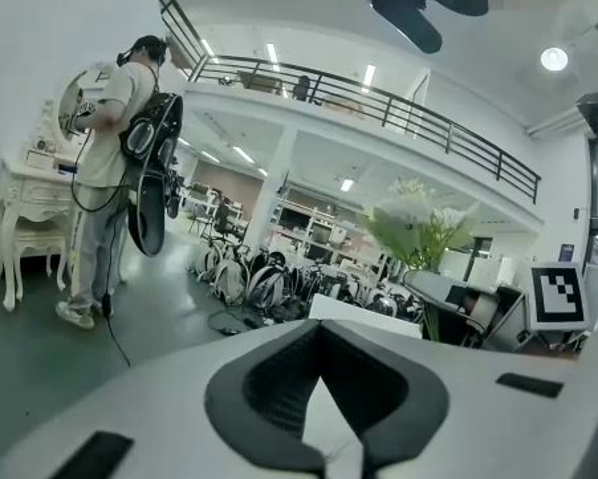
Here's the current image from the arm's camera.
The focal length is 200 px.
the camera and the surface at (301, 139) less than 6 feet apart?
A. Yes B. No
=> B
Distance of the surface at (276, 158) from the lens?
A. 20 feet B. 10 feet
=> B
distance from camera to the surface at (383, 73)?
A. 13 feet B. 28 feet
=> A
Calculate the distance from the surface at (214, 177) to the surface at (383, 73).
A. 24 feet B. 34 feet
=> A
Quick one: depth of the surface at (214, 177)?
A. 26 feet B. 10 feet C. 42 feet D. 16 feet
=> A
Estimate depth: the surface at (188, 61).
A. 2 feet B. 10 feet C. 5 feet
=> B
